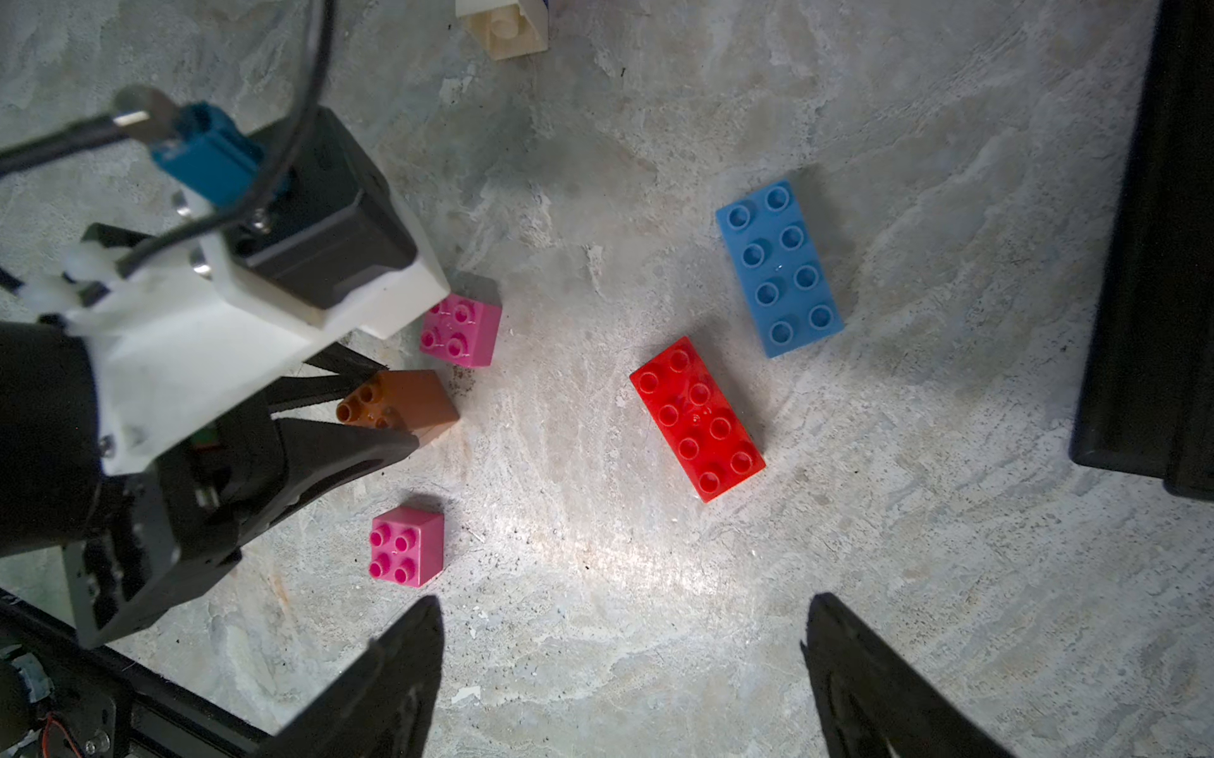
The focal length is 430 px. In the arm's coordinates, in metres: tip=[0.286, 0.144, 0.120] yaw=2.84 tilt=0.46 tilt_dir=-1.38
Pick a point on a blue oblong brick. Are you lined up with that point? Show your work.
Blue oblong brick: at (779, 270)
Where the gripper would land: (676, 471)
Gap right in the picture ~ 0.043 m
Gap up in the picture ~ 0.085 m
Picture right, in the arm's axes = (cos(yaw), sin(yaw)) = (cos(2.84), sin(2.84)) = (-0.955, 0.297)
Picture up, in the arm's axes = (-sin(yaw), cos(yaw)) = (-0.297, -0.955)
Move = gap right * picture right + gap up * picture up = 0.043 * (-0.955, 0.297) + 0.085 * (-0.297, -0.955) = (-0.066, -0.068) m
New position = tip + move = (0.286, 0.144) + (-0.066, -0.068) = (0.220, 0.076) m
Distance to move = sqrt((-0.066)**2 + (-0.068)**2) = 0.095 m
Lined up (within 0.02 m)? 0.095 >= 0.02, so no
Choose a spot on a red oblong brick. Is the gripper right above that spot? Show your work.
Red oblong brick: at (697, 421)
Where the gripper would land: (676, 471)
Gap right in the picture ~ 0.011 m
Gap up in the picture ~ 0.026 m
Picture right, in the arm's axes = (cos(yaw), sin(yaw)) = (cos(2.84), sin(2.84)) = (-0.955, 0.297)
Picture up, in the arm's axes = (-sin(yaw), cos(yaw)) = (-0.297, -0.955)
Move = gap right * picture right + gap up * picture up = 0.011 * (-0.955, 0.297) + 0.026 * (-0.297, -0.955) = (-0.018, -0.022) m
New position = tip + move = (0.286, 0.144) + (-0.018, -0.022) = (0.268, 0.122) m
Distance to move = sqrt((-0.018)**2 + (-0.022)**2) = 0.028 m
Lined up (within 0.02 m)? 0.028 >= 0.02, so no
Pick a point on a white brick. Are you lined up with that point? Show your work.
White brick: at (507, 26)
Where the gripper would land: (676, 471)
Gap right in the picture ~ -0.079 m
Gap up in the picture ~ 0.193 m
Picture right, in the arm's axes = (cos(yaw), sin(yaw)) = (cos(2.84), sin(2.84)) = (-0.955, 0.297)
Picture up, in the arm's axes = (-sin(yaw), cos(yaw)) = (-0.297, -0.955)
Move = gap right * picture right + gap up * picture up = -0.079 * (-0.955, 0.297) + 0.193 * (-0.297, -0.955) = (0.018, -0.208) m
New position = tip + move = (0.286, 0.144) + (0.018, -0.208) = (0.304, -0.064) m
Distance to move = sqrt(0.018**2 + (-0.208)**2) = 0.209 m
Lined up (within 0.02 m)? 0.209 >= 0.02, so no
